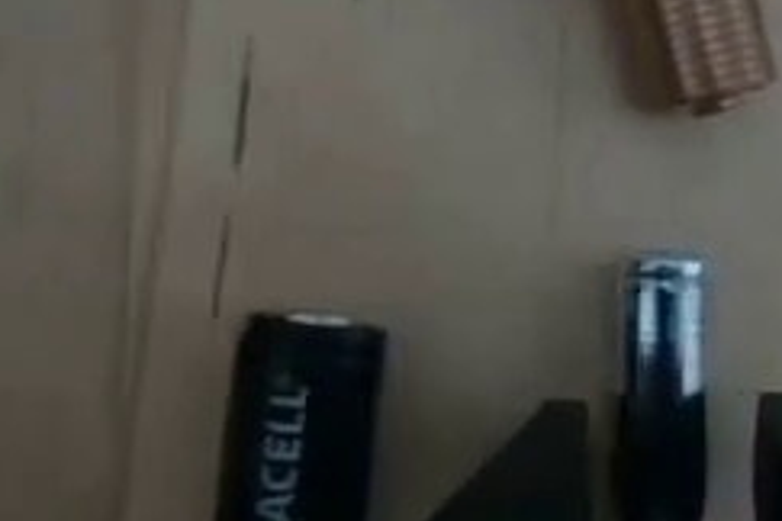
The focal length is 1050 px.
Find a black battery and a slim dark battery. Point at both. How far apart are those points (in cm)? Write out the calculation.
Black battery: pixel (297, 519), depth ≈ 9.4 cm
Slim dark battery: pixel (664, 365), depth ≈ 10.5 cm
Difference across the image ≈ 3.6 cm
Depth difference = 10.5 - 9.4 = 1.1 cm
Straight-line distance = sqrt(difference across the image^2 + depth difference^2) = sqrt(3.6^2 + 1.1^2) = 3.8 cm
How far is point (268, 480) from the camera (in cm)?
9.3
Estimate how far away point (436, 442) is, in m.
0.108
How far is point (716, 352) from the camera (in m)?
0.114
